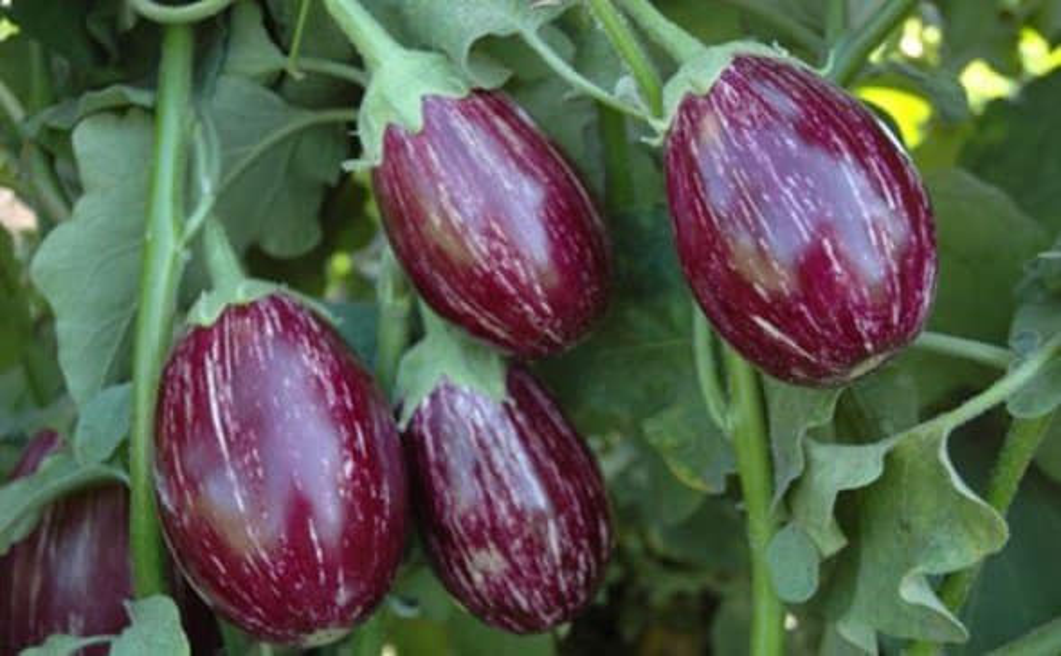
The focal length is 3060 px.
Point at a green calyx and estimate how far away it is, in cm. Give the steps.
Pixel: (707, 76)
Edge pixels: (652, 123), (779, 47)
Size in the image = √((779 − 652)² + (123 − 47)²) = 148 px
True size ≈ 4.1 cm
Depth = focal length × true size / size in the image = 3060 × 4.1 / 148 = 84.8 cm
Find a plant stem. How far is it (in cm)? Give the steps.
Pixel: (157, 296)
Edge pixels: (141, 593), (179, 26)
Size in the image = √((179 − 141)² + (593 − 26)²) = 568 px
True size ≈ 17.0 cm
Depth = focal length × true size / size in the image = 3060 × 17.0 / 568 = 91.6 cm
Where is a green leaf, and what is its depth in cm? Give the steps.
Pixel: (98, 251)
Edge pixels: (80, 402), (116, 118)
Size in the image = √((116 − 80)² + (402 − 118)²) = 286 px
True size ≈ 9.1 cm
Depth = focal length × true size / size in the image = 3060 × 9.1 / 286 = 97.4 cm
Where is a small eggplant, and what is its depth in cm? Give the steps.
Pixel: (508, 503)
Edge pixels: (447, 381), (557, 624)
Size in the image = √((557 − 447)² + (624 − 381)²) = 267 px
True size ≈ 8.1 cm
Depth = focal length × true size / size in the image = 3060 × 8.1 / 267 = 92.8 cm
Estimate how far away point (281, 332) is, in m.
0.892
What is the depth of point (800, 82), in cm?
84.5
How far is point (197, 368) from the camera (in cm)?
88.5
